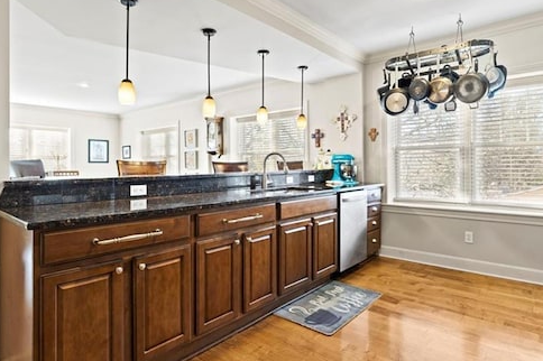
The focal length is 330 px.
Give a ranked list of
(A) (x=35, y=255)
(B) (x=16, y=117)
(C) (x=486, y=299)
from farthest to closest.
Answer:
(B) (x=16, y=117), (C) (x=486, y=299), (A) (x=35, y=255)

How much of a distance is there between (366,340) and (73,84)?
589 cm

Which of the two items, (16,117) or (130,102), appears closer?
(130,102)

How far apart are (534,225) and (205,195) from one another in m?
3.14

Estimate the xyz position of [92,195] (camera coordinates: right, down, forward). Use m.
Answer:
(-1.15, 0.09, 2.12)

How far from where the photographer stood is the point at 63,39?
3651 millimetres

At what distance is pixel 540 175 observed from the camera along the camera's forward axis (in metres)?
3.27

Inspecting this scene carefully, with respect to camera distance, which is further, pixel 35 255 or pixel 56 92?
pixel 56 92

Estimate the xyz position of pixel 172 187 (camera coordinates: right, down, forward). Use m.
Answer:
(-0.77, 0.05, 2.55)

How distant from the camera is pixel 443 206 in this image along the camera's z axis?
12.4 ft

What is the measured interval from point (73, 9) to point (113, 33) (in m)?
0.46

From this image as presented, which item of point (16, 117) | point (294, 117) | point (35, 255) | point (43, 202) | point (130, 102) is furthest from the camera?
point (16, 117)

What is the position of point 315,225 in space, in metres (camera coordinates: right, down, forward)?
(0.40, 0.40, 3.00)

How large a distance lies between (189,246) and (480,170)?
3.22 meters

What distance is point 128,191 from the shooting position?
2304mm

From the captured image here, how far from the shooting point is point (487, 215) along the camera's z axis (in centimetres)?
350

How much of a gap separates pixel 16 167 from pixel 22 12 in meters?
1.42

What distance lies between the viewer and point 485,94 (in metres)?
2.72

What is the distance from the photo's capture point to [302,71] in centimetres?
407

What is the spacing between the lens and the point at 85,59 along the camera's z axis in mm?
4320

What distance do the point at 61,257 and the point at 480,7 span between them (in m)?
3.69

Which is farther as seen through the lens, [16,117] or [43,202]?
[16,117]

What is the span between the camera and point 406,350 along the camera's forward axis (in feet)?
7.03
